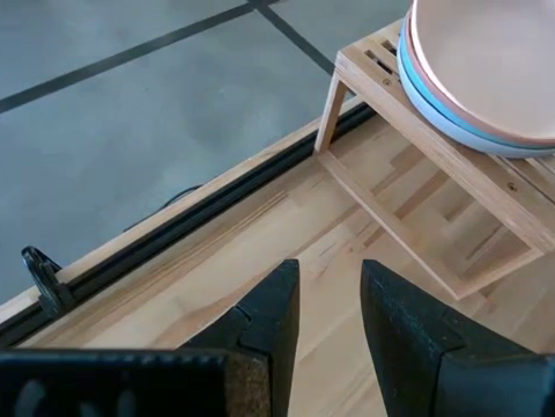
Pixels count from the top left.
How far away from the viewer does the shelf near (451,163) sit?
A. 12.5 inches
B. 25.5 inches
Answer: A.
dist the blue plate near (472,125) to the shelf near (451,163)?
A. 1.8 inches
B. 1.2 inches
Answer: A.
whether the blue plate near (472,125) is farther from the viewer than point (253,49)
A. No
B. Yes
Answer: A.
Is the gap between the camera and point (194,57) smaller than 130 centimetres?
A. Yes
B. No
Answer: B.
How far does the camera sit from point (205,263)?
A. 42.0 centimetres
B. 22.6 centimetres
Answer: A.
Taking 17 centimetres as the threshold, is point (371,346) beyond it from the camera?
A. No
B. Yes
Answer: A.
